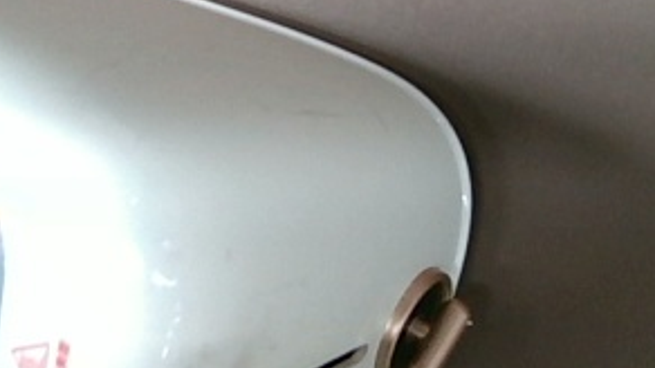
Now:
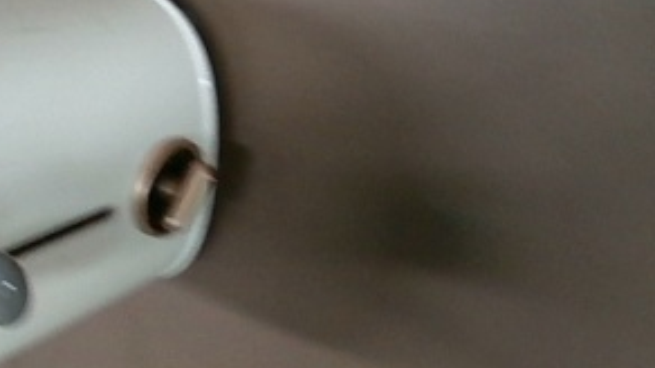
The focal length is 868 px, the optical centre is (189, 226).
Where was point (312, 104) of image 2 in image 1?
[599, 246]
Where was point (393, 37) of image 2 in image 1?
out of view
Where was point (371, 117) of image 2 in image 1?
out of view
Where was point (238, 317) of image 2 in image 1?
out of view
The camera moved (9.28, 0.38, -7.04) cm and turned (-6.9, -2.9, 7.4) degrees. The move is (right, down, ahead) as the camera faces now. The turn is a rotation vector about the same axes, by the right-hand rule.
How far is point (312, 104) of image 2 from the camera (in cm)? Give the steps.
Match in image 1: (599, 246)
Lens distortion: small
Without the rotation = (599, 246) rotated by (6.9, 2.9, -7.4) degrees = (650, 83)
Disparity in x = 650 - 312 = 338 px
Pixels from centre = 650 - 189 = 461 px
Depth = (focal length * move right - pixels from centre * move ahead) / disparity = (868 * 9.28 - 461 * (-7.04)) / 338 = (8055.04 - (-3245.44)) / 338 = 11300.48 / 338 = 33.4 cm
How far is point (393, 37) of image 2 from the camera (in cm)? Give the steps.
Match in image 1: out of view, so can't triangulate
Depth: about 30.1 cm
